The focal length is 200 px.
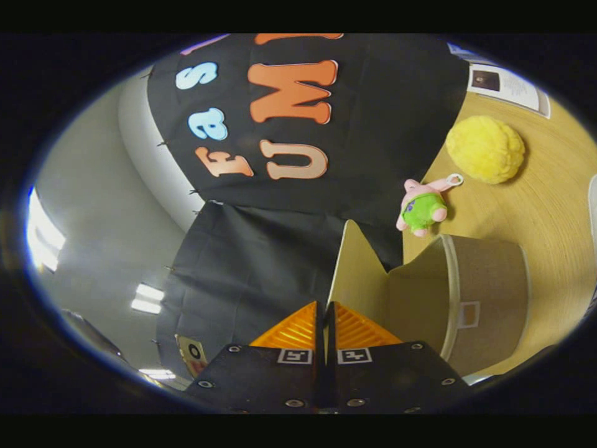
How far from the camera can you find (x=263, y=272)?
104.9cm

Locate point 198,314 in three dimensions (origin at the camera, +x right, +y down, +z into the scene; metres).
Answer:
(-0.553, 0.531, 0.887)

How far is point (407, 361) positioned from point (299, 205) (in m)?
1.09

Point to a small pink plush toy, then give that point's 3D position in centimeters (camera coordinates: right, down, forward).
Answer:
(423,208), at (29.6, -4.5, 42.2)

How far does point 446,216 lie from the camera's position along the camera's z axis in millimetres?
412

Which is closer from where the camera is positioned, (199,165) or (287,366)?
(287,366)

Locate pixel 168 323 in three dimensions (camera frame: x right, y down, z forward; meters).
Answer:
(-0.756, 0.612, 0.833)

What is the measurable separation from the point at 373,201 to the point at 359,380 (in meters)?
0.98

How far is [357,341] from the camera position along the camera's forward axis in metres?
0.08

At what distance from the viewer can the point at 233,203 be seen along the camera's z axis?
1259mm

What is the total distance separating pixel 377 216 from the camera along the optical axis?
103.2cm

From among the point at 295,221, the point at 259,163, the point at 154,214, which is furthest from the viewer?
the point at 154,214

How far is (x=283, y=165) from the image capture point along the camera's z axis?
909 mm

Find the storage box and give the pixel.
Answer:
[485, 298]

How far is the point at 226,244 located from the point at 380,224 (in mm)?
905

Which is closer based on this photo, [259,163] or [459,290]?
[459,290]

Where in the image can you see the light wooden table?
[544,205]

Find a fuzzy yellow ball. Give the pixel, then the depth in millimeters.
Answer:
(485, 150), 184 millimeters

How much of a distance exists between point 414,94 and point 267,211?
105.1cm

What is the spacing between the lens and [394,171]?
76.0cm

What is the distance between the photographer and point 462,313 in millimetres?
100
